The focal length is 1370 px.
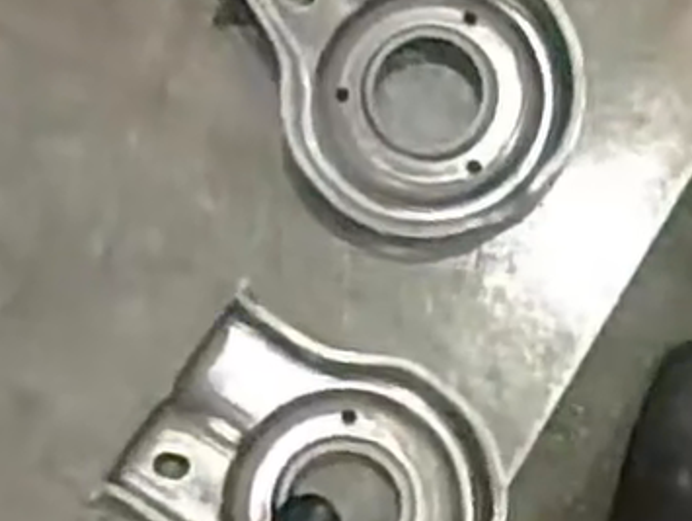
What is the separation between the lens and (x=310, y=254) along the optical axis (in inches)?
19.31

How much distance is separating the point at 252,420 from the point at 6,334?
10.0 cm

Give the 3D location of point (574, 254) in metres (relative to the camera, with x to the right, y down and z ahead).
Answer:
(0.081, -0.002, 0.481)

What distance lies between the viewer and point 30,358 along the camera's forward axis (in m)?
0.501

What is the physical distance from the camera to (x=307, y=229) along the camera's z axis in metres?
0.494

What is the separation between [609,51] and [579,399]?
30.15 inches

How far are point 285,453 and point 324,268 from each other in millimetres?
68

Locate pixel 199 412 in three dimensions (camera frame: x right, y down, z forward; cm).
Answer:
(-5.1, 5.3, 47.8)

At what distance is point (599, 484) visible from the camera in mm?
1205

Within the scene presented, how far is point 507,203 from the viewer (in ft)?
1.548

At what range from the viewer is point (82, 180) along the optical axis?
50.9 centimetres

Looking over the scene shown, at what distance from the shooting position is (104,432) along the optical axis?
0.488 metres

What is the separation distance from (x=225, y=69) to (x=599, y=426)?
0.789m

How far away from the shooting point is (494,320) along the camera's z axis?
1.577 ft

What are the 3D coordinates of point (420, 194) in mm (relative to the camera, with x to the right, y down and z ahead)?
(26, -23, 480)

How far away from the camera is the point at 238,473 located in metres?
0.466
